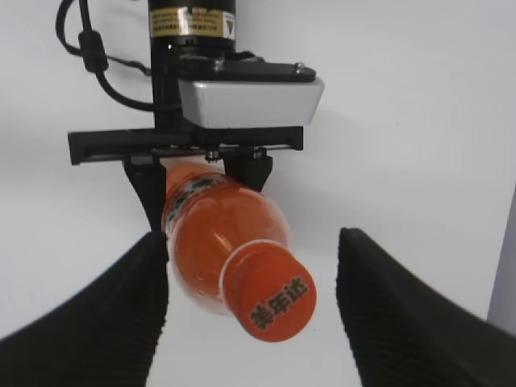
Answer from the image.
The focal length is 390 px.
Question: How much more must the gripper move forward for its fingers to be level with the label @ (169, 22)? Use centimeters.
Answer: Roughly 15.5 cm.

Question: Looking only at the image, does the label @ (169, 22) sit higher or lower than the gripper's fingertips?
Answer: In the image, the label @ (169, 22) appears higher than the gripper's fingertips.

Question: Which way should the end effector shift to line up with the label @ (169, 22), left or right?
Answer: Confirmed: left.

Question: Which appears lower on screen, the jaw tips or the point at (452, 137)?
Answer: In the frame, the jaw tips appear lower than the point at (452, 137).

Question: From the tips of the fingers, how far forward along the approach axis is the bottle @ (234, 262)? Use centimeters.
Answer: Estimated 1.5 cm.

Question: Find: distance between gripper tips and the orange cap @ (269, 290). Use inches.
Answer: 0.6 in away.

